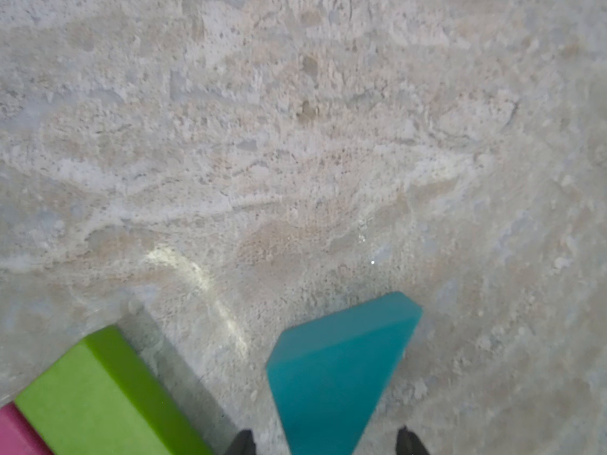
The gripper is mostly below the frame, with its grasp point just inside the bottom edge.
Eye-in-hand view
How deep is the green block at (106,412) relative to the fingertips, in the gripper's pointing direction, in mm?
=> The green block at (106,412): 13 mm.
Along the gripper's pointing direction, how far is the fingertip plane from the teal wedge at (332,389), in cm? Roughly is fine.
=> The teal wedge at (332,389): 1 cm.
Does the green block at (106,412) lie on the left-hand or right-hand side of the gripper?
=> That's left.
